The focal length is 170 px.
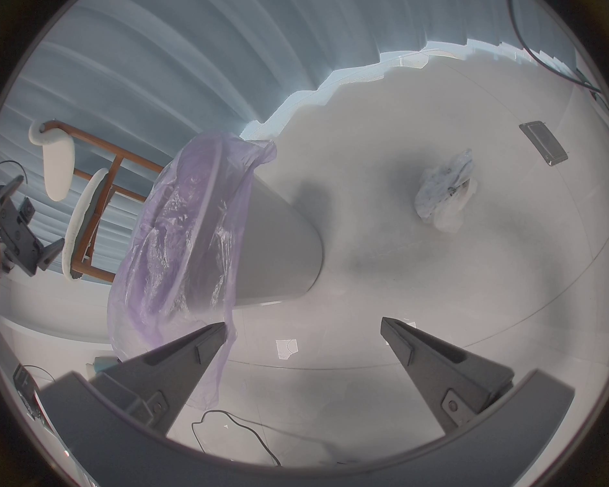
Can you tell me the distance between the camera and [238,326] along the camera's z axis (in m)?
0.371

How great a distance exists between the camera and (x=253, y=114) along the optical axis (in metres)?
0.495

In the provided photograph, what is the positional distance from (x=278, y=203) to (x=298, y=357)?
0.276 m

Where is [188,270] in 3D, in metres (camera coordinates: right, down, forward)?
(-0.077, 0.018, 0.097)

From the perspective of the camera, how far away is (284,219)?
0.708 ft

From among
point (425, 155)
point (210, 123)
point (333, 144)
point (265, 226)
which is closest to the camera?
point (265, 226)

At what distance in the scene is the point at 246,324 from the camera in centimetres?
36.1

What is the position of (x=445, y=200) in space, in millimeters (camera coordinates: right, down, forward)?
(195, -59, 184)

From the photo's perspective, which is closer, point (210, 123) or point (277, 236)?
point (277, 236)

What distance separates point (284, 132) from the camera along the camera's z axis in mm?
487

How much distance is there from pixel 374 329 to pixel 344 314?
0.057 metres

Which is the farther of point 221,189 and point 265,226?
point 265,226

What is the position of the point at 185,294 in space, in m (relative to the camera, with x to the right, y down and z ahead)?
(-0.086, 0.037, 0.103)

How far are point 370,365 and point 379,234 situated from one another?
0.213 metres

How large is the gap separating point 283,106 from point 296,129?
0.189 m

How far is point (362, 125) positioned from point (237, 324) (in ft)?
1.910

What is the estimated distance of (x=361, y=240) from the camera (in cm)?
28.5

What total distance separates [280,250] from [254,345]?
27.1cm

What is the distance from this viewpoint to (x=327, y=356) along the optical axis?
252mm

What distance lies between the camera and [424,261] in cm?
22.0

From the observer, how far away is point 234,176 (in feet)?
0.367

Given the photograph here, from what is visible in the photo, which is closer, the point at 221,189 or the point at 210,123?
the point at 221,189

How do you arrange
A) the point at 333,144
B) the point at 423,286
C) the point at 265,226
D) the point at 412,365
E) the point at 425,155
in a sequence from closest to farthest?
the point at 412,365, the point at 265,226, the point at 423,286, the point at 425,155, the point at 333,144
